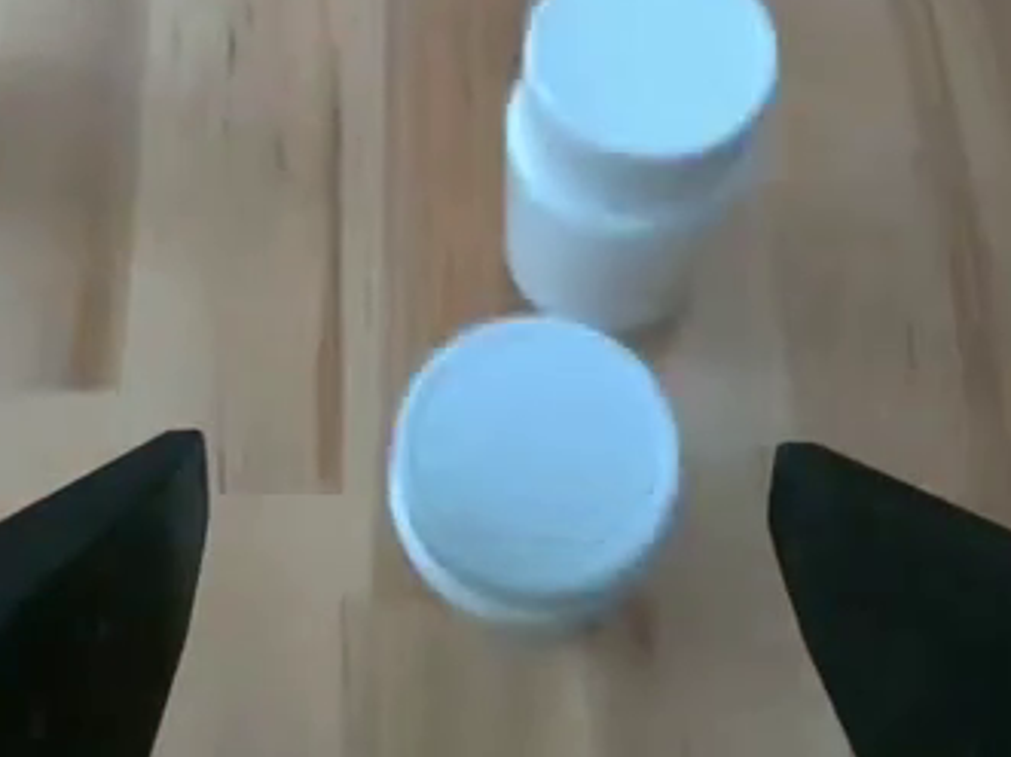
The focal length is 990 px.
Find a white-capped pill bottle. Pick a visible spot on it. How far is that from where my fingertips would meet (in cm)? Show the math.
Where the fingertips would meet: at (507, 493), depth ~ 11.0 cm
White-capped pill bottle: at (536, 471), depth ~ 12.1 cm
Ahead = object depth - fingertip depth = 12.1 - 11.0 = 1.1 cm
Right of the fingertips ~ 0.5 cm
Down from the fingertips ~ -0.1 cm
Distance = sqrt(ahead**2 + right**2 + down**2) = sqrt(1.1**2 + 0.5**2 + (-0.1)**2) = 1.2 cm
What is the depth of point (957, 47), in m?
0.21
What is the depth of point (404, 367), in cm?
20.0
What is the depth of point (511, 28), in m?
0.23
